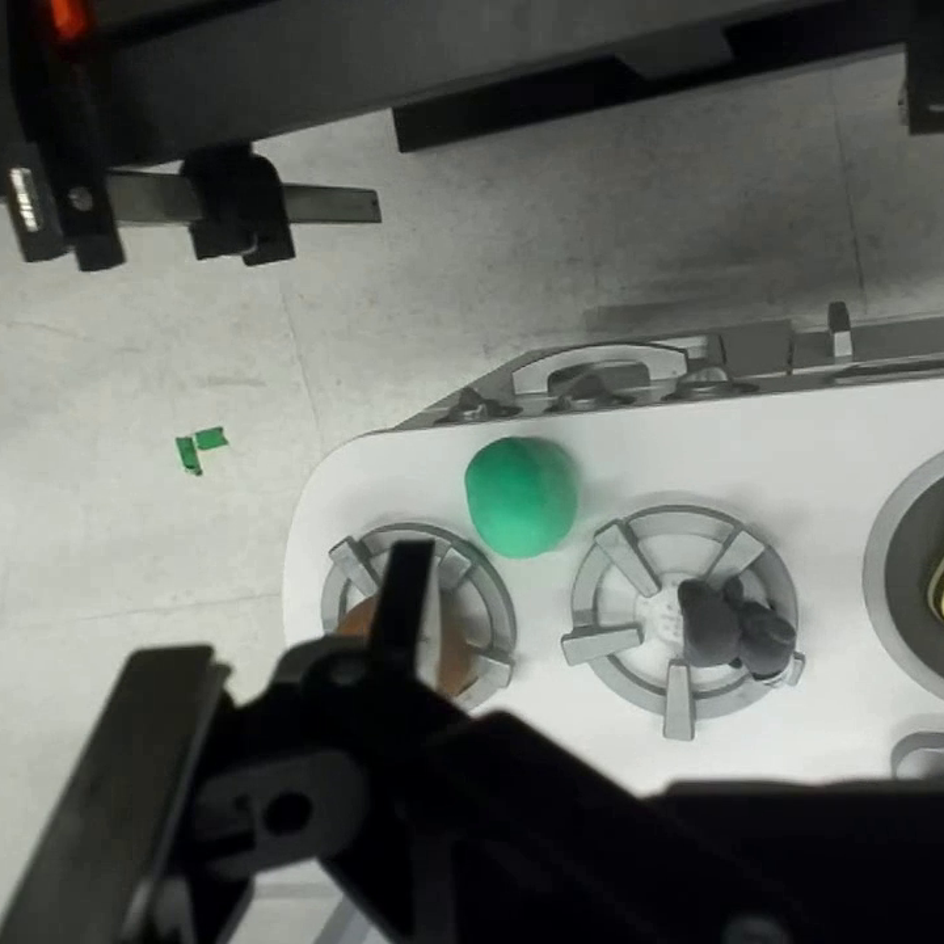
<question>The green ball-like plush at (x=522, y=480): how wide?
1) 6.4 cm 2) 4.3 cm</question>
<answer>1</answer>
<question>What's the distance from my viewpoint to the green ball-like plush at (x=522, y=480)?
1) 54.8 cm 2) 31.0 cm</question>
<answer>1</answer>
